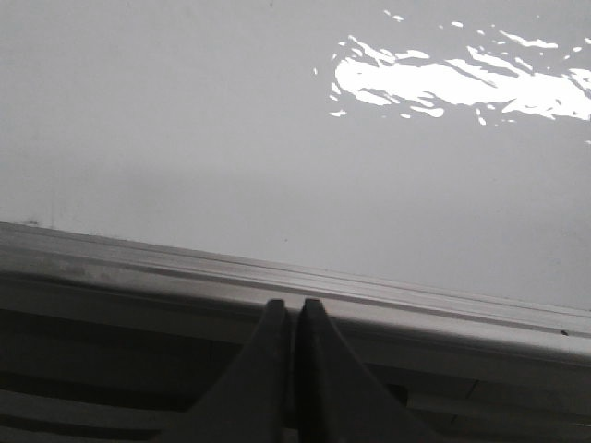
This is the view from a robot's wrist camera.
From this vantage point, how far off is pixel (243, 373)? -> approximately 0.079 m
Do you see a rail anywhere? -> yes
